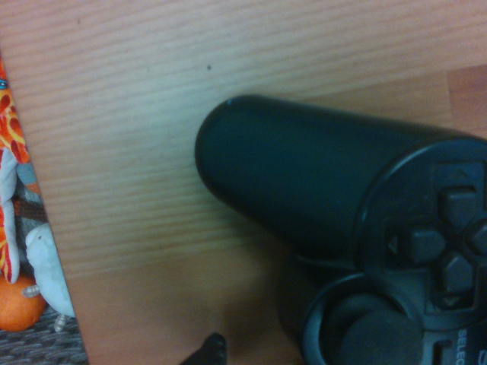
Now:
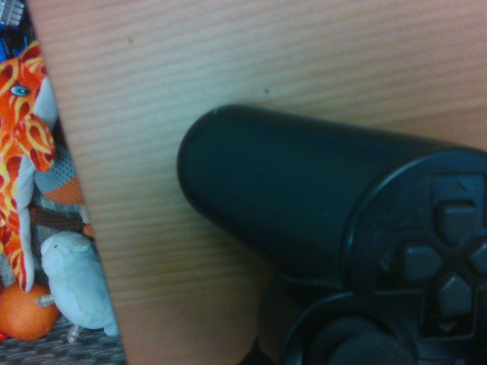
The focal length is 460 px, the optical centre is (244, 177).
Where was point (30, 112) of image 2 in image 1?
[11, 105]
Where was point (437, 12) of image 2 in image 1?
out of view
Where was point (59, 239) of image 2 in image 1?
[43, 231]
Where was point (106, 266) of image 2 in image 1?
[64, 238]
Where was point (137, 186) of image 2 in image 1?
[90, 161]
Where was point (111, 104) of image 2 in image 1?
[62, 83]
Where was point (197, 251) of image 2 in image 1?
[150, 222]
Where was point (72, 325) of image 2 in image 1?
[59, 315]
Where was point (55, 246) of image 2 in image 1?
[40, 237]
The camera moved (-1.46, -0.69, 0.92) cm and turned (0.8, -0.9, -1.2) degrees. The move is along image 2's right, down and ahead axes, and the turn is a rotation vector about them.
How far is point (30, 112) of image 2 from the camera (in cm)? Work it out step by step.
In image 1: (11, 105)
Lens distortion: small
Corrected for the turn = (11, 105) rotated by (-0.8, 0.9, 1.2) degrees = (22, 107)
Disparity in x = 22 - 30 = -8 px, too small to triangulate
Depth: about 50.6 cm
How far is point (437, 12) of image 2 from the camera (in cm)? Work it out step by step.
In image 1: out of view, so can't triangulate
Depth: about 13.4 cm
